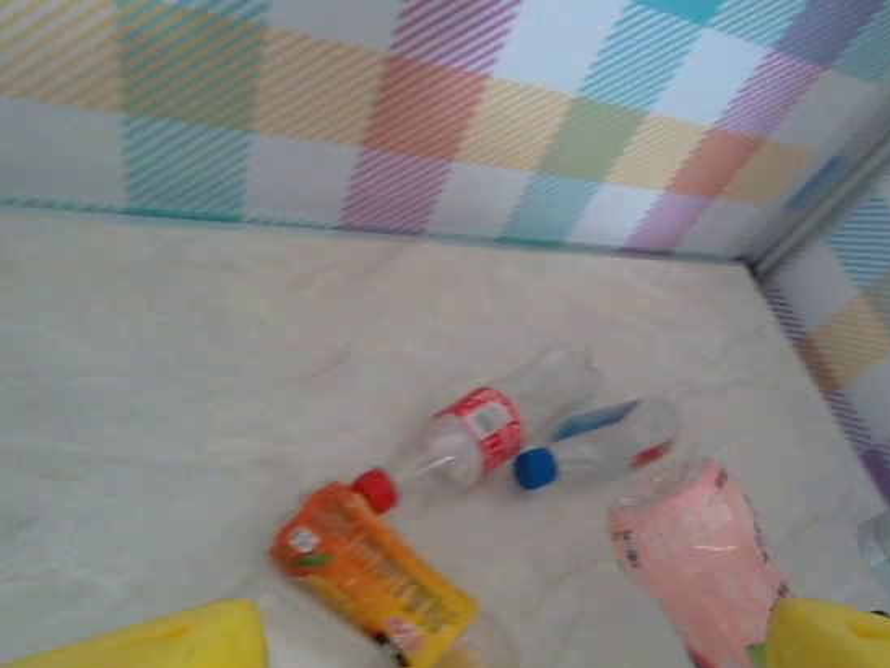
Q: left or right: the red-labelled bottle at x=479, y=429 position relative to gripper in the image?
A: left
Q: When the pink bottle at x=699, y=561 is moved to the red-labelled bottle at x=479, y=429, does it go right or left in the photo?
A: left
Q: quick check: the blue-capped bottle at x=601, y=444 to the left of gripper? True or false?
A: False.
Q: The red-labelled bottle at x=479, y=429 is the goal; which way does the pink bottle at x=699, y=561 move relative to the camera: farther or closer?
A: farther
Q: Would you say the pink bottle at x=699, y=561 is farther from the viewer than the blue-capped bottle at x=601, y=444, or closer to the viewer?
A: closer
Q: Across the image, toward the orange bottle at x=366, y=576, which way does the pink bottle at x=699, y=561 need to go? Left or right?
A: left
